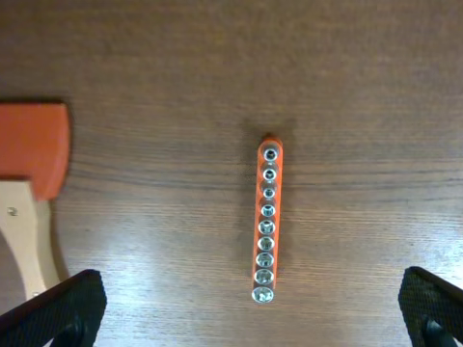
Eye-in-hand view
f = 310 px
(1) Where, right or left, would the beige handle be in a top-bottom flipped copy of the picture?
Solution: Left
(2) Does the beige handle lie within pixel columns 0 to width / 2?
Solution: Yes
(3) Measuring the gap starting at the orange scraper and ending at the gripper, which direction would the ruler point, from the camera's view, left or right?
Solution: Right
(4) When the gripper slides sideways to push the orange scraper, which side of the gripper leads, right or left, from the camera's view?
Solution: Left
